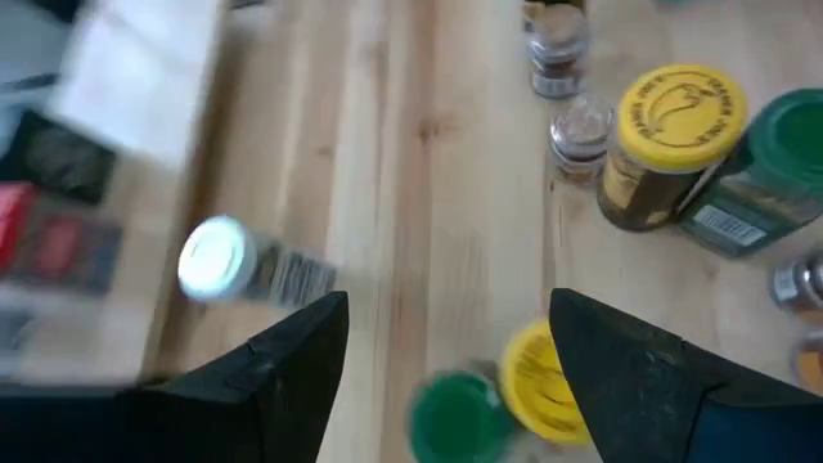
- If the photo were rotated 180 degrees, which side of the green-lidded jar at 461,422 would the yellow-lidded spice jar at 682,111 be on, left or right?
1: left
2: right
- 1: left
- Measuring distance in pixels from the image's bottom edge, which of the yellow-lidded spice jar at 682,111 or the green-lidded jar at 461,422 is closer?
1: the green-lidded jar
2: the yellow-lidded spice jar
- 1: the green-lidded jar
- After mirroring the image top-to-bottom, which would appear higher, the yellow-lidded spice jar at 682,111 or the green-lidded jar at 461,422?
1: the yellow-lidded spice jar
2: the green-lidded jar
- 2: the green-lidded jar
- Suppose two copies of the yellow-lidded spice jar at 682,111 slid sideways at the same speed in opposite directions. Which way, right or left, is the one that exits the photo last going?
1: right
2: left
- 2: left
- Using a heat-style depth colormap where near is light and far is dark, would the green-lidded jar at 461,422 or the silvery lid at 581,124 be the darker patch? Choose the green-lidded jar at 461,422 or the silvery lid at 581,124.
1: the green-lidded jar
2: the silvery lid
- 2: the silvery lid
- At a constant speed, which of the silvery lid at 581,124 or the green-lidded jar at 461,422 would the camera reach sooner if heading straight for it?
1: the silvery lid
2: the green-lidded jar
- 2: the green-lidded jar
